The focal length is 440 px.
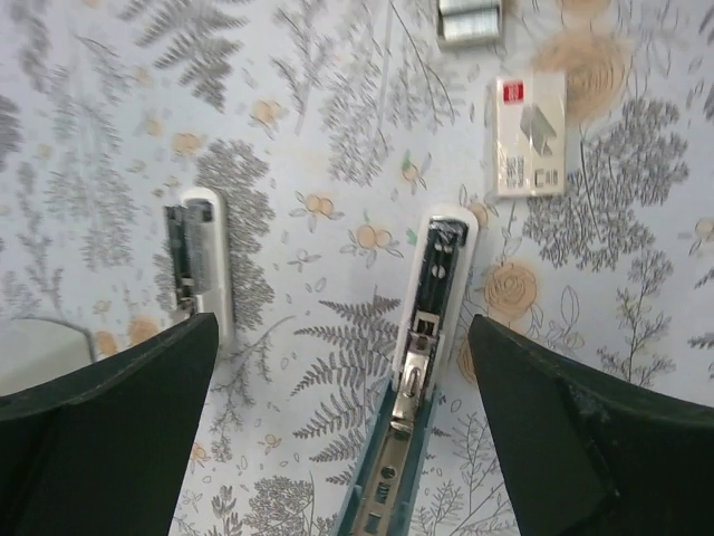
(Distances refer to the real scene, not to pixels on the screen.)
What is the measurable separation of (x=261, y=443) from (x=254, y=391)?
3.9 centimetres

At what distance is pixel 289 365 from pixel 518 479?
19.0cm

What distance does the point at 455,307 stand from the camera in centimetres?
23.5

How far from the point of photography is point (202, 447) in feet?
1.042

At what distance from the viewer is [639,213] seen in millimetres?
206

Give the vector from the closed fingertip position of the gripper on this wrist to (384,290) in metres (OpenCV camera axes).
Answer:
(0.022, -0.007, 0.102)

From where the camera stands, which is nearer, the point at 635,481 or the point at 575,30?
the point at 635,481

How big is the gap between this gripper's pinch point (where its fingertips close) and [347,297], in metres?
0.110

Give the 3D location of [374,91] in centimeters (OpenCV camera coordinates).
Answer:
(1.4, -9.6, 23.1)

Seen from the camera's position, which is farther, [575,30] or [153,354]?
[575,30]

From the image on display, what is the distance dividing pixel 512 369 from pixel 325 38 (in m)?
0.201

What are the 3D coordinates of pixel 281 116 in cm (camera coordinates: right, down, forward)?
(-3.8, -8.9, 25.0)

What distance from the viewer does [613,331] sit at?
0.220 meters

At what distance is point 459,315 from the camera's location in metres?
0.239

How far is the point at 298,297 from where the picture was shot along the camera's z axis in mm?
269

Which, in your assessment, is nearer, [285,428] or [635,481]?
[635,481]

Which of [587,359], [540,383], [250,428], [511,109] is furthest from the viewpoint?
[250,428]

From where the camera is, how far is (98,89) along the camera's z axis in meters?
0.283

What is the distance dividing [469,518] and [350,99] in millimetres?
255

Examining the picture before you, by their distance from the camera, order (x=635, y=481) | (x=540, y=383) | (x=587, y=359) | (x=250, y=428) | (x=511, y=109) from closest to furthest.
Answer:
(x=635, y=481) → (x=540, y=383) → (x=511, y=109) → (x=587, y=359) → (x=250, y=428)

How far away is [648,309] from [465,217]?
0.100 metres

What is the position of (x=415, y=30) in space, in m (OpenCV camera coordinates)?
(0.034, -0.122, 0.219)

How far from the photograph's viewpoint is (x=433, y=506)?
0.887 ft

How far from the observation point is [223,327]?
0.278 meters

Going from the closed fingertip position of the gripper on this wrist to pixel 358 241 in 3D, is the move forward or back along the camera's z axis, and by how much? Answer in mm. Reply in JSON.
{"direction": "forward", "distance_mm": 101}

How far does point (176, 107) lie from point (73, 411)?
0.790ft

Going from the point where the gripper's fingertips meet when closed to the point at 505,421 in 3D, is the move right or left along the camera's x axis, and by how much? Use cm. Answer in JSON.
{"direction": "right", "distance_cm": 4.4}
